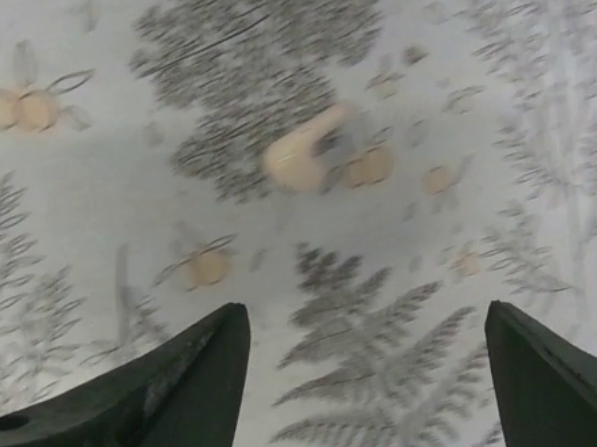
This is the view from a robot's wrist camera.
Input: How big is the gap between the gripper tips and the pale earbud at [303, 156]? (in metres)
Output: approximately 0.056 meters
